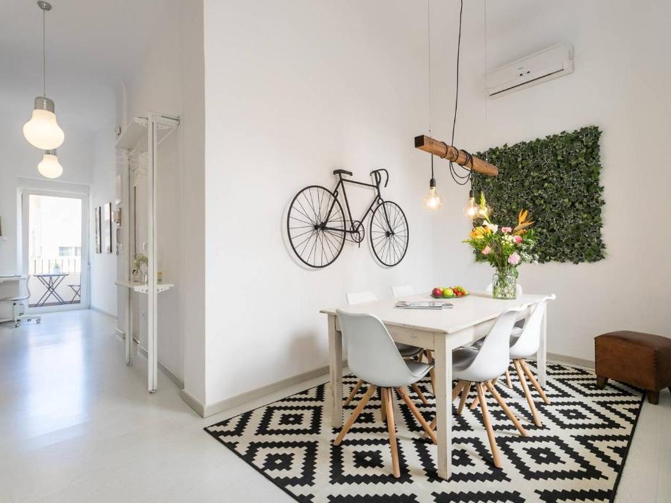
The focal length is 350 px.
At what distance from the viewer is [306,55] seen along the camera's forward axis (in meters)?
3.24

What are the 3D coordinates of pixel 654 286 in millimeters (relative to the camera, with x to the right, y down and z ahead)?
(2807, 312, 3033)

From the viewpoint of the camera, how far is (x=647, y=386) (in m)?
2.54

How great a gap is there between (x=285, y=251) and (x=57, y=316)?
5.88 m

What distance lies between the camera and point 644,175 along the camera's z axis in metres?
3.08

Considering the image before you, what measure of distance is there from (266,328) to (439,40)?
3.91 metres

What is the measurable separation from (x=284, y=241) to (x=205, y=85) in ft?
4.29

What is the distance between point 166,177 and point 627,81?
437cm

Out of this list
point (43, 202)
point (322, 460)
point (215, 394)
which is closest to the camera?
point (322, 460)

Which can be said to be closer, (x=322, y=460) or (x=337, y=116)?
(x=322, y=460)

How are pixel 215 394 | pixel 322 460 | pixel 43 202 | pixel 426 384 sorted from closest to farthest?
pixel 322 460 < pixel 215 394 < pixel 426 384 < pixel 43 202

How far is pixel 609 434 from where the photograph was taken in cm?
214

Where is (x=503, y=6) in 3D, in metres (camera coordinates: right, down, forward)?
(1.73, -2.52, 3.58)

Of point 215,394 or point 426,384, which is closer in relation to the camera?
point 215,394

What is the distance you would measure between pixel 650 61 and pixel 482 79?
1.58 metres

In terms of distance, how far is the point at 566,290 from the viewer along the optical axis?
357cm

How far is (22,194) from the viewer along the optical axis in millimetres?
6554

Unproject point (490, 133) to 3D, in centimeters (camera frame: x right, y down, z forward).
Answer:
(183, -139, 412)

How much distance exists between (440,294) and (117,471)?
2.50 meters

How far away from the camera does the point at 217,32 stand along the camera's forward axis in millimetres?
2597

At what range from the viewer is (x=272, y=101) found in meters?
2.95

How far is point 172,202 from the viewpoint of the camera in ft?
10.7

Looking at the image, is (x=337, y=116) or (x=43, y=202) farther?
(x=43, y=202)
